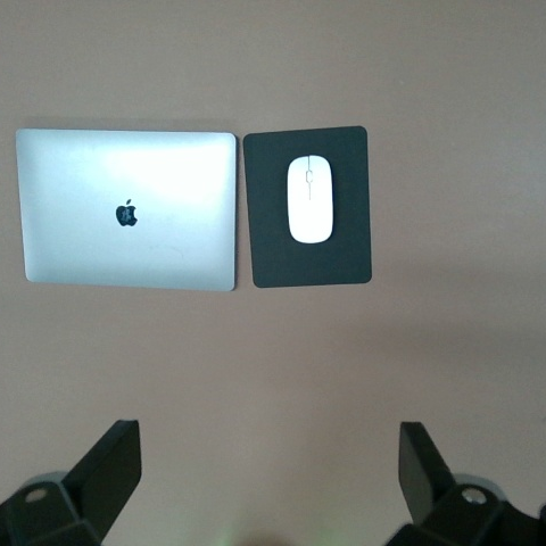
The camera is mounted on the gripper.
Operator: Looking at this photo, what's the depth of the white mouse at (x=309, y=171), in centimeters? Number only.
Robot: 57.5
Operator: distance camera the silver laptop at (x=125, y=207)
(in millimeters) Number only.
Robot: 604
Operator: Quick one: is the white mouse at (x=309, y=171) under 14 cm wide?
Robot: Yes
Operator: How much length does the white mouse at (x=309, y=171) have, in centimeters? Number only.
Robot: 11.3
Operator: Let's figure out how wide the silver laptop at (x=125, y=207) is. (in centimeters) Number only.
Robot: 21.1
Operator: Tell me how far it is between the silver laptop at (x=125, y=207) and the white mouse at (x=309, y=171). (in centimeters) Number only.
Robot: 25.8
